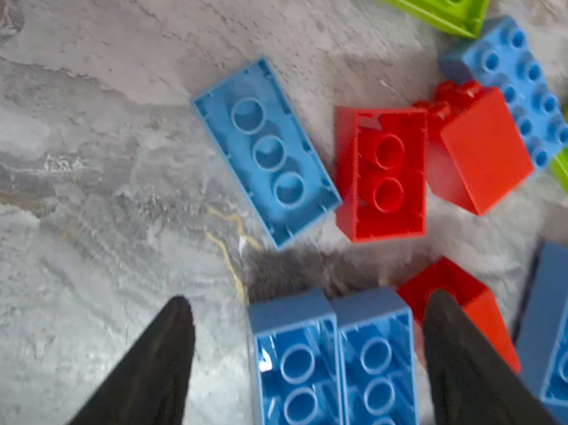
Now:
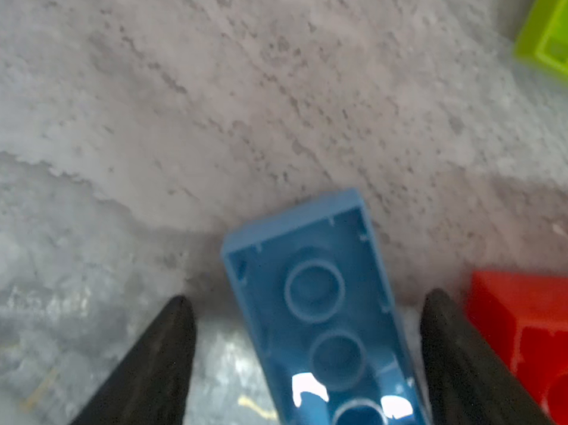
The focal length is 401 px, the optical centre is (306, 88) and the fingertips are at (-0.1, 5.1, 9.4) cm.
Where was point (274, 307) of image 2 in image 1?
[228, 128]
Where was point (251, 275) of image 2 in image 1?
[210, 112]
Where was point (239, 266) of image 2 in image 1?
[202, 108]
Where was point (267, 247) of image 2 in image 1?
[216, 93]
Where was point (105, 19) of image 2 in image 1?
out of view
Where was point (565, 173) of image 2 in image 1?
[383, 50]
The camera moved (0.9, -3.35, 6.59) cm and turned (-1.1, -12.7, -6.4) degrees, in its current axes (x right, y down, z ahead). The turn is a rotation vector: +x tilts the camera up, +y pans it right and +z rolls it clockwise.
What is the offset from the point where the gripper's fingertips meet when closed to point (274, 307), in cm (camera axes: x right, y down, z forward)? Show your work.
Same point in image 1: (228, 128)
Lens distortion: small
Corrected for the turn = (228, 128) rotated by (1.1, 12.7, 6.4) degrees = (314, 116)
Shift in y = 116 - 307 = -191 px
Pixels from centre = 116 - 88 = 28 px
Depth = (focal length × move down - pixels from centre × move ahead) / shift = (401 × (-3.35) - 28 × 6.59) / (-191) = (-1343.35 - 184.52) / (-191) = -1527.87 / (-191) = 8.0 cm
Right of the camera ≈ -0.6 cm
Down from the camera ≈ 4.1 cm
From the fingertips = (right, down, depth) - fingertips = (-0.6, 4.1, 8.0) - (-0.1, 5.1, 9.4) = (-0.5, -1.0, -1.4) cm
Between the fingers? maybe
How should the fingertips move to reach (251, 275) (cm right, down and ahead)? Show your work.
Same point in image 1: (210, 112)
Lens distortion: small
Corrected for the turn = (210, 112) rotated by (1.1, 12.7, 6.4) degrees = (299, 98)
Shift in y = 98 - 275 = -177 px
Pixels from centre = 98 - 88 = 10 px
Depth = (focal length × move down - pixels from centre × move ahead) / shift = (401 × (-3.35) - 10 × 6.59) / (-177) = (-1343.35 - 65.9) / (-177) = -1409.25 / (-177) = 8.0 cm
Right of the camera ≈ -1.1 cm
Down from the camera ≈ 3.5 cm
From the fingertips = (right, down, depth) - fingertips = (-1.1, 3.5, 8.0) - (-0.1, 5.1, 9.4) = (-1.0, -1.6, -1.4) cm
Between the fingers? no
